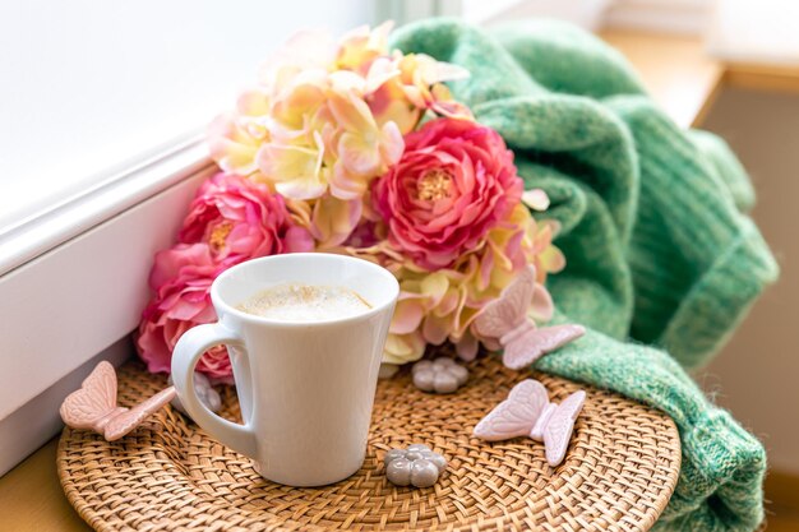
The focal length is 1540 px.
1. Estimate depth: the white ceramic mug. (in inches) No need to be exact.
27in
2. I want to know how far the flower bouquet seen at (359,195) is from the grey ceramic flower figurine seen at (414,466). (in inches) No need to be exact.
6in
3. Depth to the grey ceramic flower figurine seen at (414,466), please. (in inches) No need to be exact.
29in
4. I need the depth offset of pixel (452,44) relative to pixel (40,112), please. (in inches) No need to be exact.
9in
5. quick q: pixel (347,405) under 20in from the cam? True or false?
false
6. distance from camera to the small pink butterfly figurine seen at (106,407)? (in inches) No need to be exact.
29in
7. Between pixel (452,44) and pixel (347,405), what's the distance? (in inches) No need to be exact.
14in
